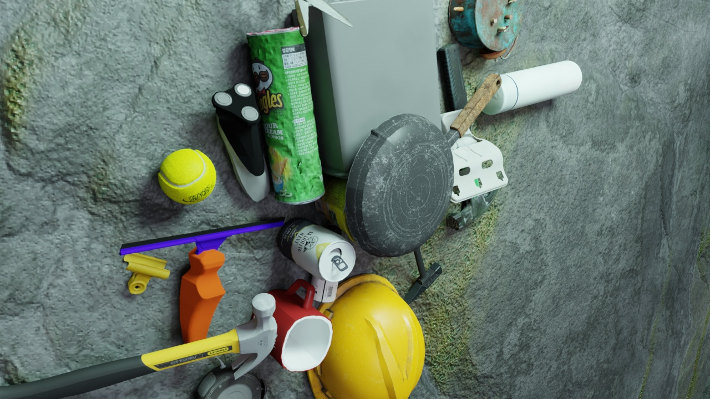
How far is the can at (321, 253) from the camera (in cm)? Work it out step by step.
Edge pixels: (279, 232), (353, 268)
Actual span across the line of sight ≈ 11.4 cm
Apparent span = √((353 - 279)² + (268 - 232)²) = 82 px
Focal length ≈ 510 px
Depth = focal length · actual span / apparent span = 510 · 11.4 / 82 = 70.9 cm
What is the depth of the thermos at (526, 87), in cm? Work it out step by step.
Edge pixels: (485, 105), (582, 80)
Actual span across the line of sight ≈ 18.3 cm
Apparent span = √((582 - 485)² + (105 - 80)²) = 100 px
Depth = focal length · actual span / apparent span = 510 · 18.3 / 100 = 93.3 cm
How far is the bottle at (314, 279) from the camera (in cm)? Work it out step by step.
Edge pixels: (331, 225), (317, 308)
Actual span across the line of sight ≈ 12.8 cm
Apparent span = √((331 - 317)² + (308 - 225)²) = 84 px
Depth = focal length · actual span / apparent span = 510 · 12.8 / 84 = 77.7 cm
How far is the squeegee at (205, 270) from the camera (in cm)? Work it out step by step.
Edge pixels: (119, 250), (283, 223)
Actual span across the line of sight ≈ 21.5 cm
Apparent span = √((283 - 119)² + (250 - 223)²) = 166 px
Depth = focal length · actual span / apparent span = 510 · 21.5 / 166 = 66.1 cm
